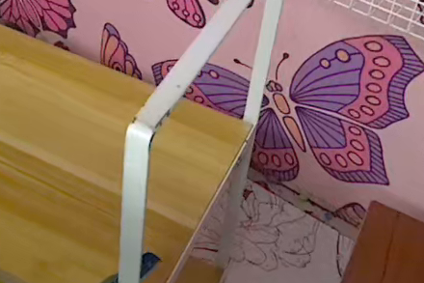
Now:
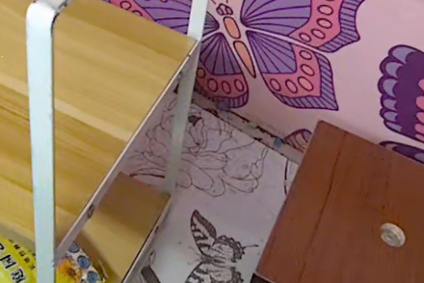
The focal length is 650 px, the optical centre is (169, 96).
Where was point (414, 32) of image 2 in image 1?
out of view
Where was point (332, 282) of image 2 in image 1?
out of view
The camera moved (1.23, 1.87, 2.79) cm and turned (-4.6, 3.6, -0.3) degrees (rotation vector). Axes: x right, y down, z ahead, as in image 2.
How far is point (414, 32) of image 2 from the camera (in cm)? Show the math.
In image 1: out of view, so can't triangulate
Estimated depth ≈ 59.6 cm
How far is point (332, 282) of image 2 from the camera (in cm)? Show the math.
In image 1: out of view, so can't triangulate
Estimated depth ≈ 40.9 cm
